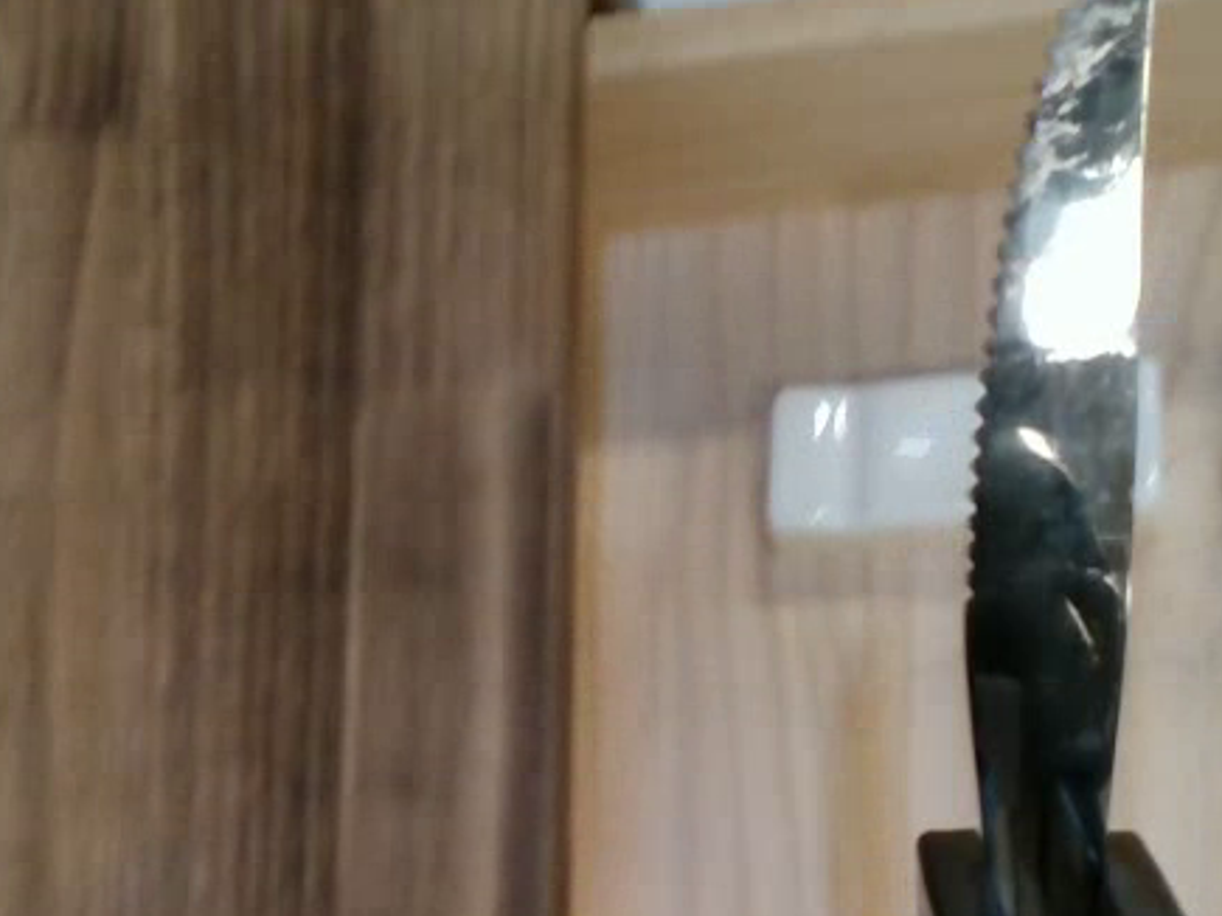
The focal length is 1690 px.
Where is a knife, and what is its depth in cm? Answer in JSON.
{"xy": [1060, 372], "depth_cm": 16.5}
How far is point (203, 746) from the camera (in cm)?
39.1
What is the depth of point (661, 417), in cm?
49.8
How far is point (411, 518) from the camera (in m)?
0.390
